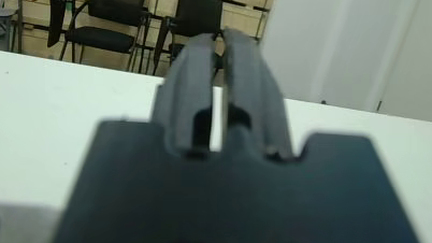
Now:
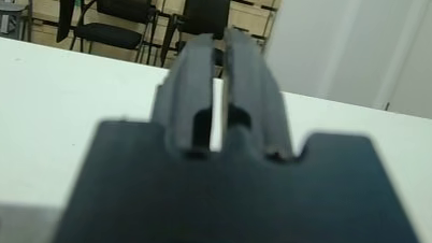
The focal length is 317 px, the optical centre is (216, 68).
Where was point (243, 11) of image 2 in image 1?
[235, 12]
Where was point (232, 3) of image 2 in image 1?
[224, 5]
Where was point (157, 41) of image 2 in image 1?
[150, 43]
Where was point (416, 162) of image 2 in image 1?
[409, 165]
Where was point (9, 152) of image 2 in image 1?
out of view
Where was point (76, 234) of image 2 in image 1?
on the gripper
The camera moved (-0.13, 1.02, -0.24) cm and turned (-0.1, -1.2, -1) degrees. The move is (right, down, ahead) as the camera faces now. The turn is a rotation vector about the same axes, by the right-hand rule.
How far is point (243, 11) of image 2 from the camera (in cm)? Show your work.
Match in image 1: (235, 12)
Lens distortion: small
Without the rotation = (235, 12) rotated by (0.1, 1.2, 1) degrees = (243, 12)
Disparity in y = 12 - 11 = 1 px, too small to triangulate
Depth by eye ≈ 289.2 cm
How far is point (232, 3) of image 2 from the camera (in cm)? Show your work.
Match in image 1: (224, 5)
Lens distortion: small
Without the rotation = (224, 5) rotated by (0.1, 1.2, 1) degrees = (232, 5)
Disparity in y = 5 - 3 = 2 px, too small to triangulate
Depth by eye ≈ 288.8 cm
